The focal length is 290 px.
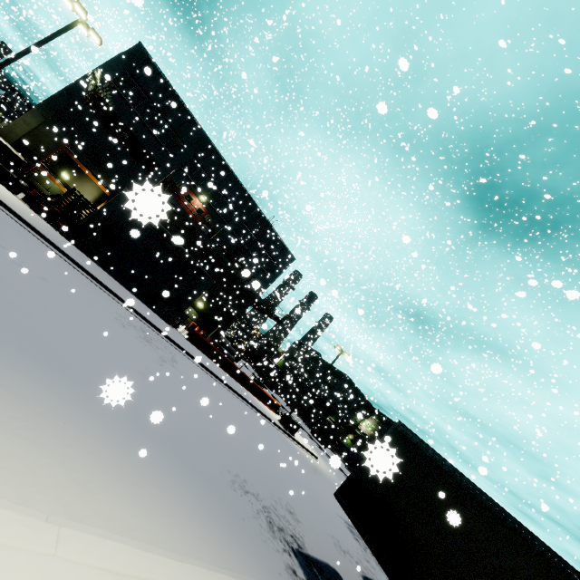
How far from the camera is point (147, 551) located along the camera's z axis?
378 cm

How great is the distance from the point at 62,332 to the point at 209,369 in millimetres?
13301

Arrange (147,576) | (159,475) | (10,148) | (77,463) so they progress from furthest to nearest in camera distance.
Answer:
(10,148) → (159,475) → (77,463) → (147,576)

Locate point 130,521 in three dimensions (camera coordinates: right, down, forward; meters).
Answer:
(-2.41, 3.51, 4.40)

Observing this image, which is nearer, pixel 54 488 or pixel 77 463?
pixel 54 488

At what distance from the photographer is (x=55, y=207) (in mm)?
17688

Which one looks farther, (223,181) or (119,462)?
(223,181)

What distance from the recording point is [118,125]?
2500 centimetres

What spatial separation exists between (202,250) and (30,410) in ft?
89.1

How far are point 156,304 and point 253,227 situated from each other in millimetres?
15153

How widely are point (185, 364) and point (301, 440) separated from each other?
684 inches

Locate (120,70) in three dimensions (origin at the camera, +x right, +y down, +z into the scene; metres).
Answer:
(-14.14, -18.29, 24.14)

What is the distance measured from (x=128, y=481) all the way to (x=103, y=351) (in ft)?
16.9

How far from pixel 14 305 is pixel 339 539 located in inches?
567

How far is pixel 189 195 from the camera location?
1144 inches

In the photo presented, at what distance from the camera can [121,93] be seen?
2469 cm

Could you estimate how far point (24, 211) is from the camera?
15156 mm

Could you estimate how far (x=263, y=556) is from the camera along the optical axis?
21.4 ft

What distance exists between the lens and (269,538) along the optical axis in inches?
293

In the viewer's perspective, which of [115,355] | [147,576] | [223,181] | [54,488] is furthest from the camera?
[223,181]

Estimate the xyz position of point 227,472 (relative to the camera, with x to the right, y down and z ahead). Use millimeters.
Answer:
(-1891, 5564, 8836)

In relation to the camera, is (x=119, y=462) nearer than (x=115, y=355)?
Yes

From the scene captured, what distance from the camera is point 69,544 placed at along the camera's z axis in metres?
3.08
